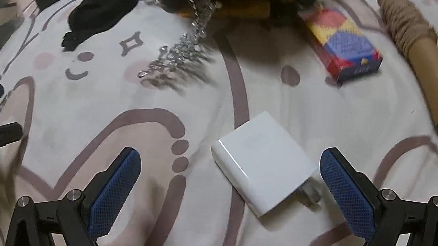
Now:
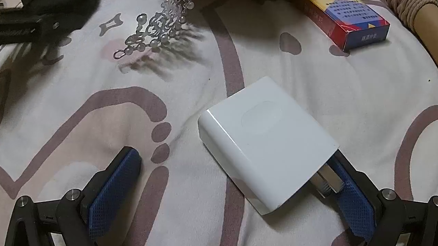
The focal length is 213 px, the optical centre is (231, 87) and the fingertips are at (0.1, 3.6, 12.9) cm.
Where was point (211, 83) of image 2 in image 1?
[221, 107]
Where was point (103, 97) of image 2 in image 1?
[130, 116]
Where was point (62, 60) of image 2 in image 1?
[87, 77]
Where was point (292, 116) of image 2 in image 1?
[284, 145]
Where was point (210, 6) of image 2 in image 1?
[222, 31]
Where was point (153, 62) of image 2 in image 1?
[170, 79]
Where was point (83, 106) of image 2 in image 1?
[112, 122]
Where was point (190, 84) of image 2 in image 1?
[203, 104]
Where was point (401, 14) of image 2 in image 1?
[398, 42]
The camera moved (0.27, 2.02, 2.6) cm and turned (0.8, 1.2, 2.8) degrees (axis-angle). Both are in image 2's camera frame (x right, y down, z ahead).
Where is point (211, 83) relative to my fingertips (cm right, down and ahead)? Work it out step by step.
Same point in image 1: (221, 107)
Lens distortion: small
With the camera's turn undone = (221, 107) rotated by (-0.8, -1.2, -2.8) degrees = (218, 111)
Parallax in y = 111 - 83 = 28 px
Pixels from centre = 111 - 87 = 24 px
Depth = (focal length * move down - pixels from centre * move ahead) / parallax = (213 * 2.02 - 24 * 2.6) / 28 = (430.26 - 62.4) / 28 = 367.86 / 28 = 13.1 cm
Right of the camera = (x - centre x) * depth / focal length = (211 - 231) * 13.1 / 213 = -1.2 cm
Down from the camera = (y - centre y) * depth / focal length = (83 - 87) * 13.1 / 213 = -0.2 cm
From the fingertips = (right, down, depth) - fingertips = (-1.2, -0.2, 13.1) - (0.1, 3.6, 12.9) = (-1.3, -3.8, 0.2) cm
Between the fingers? no
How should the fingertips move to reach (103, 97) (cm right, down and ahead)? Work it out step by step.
Same point in image 1: (130, 116)
Lens distortion: too large to triangulate
Depth by eye ≈ 11.6 cm
Right of the camera ≈ -8.0 cm
Down from the camera ≈ 0.6 cm
From the fingertips = (right, down, depth) - fingertips = (-8.0, 0.6, 11.6) - (0.1, 3.6, 12.9) = (-8.1, -3.0, -1.3) cm
Between the fingers? no
